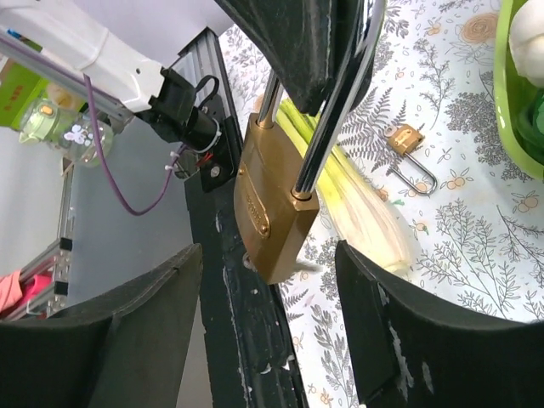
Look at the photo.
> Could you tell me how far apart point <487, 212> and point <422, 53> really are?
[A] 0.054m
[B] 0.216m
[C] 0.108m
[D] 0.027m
[B] 0.216m
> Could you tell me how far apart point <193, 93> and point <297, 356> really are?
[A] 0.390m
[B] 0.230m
[A] 0.390m
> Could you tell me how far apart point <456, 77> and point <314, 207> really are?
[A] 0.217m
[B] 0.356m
[B] 0.356m
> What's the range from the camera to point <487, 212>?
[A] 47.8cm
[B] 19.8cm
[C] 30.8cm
[C] 30.8cm
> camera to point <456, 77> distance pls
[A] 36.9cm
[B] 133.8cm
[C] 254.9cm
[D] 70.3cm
[A] 36.9cm
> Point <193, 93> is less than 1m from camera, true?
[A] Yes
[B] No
[A] Yes
